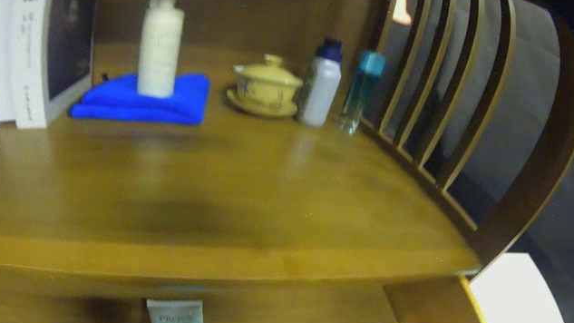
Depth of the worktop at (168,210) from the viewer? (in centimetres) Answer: 16.3 cm
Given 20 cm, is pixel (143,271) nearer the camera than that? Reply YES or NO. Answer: YES
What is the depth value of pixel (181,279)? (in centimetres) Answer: 12.2 cm
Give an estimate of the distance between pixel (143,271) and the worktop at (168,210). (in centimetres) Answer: 5.2 cm
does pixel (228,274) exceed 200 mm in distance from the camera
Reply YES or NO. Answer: NO
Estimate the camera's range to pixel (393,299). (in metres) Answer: 0.284 m
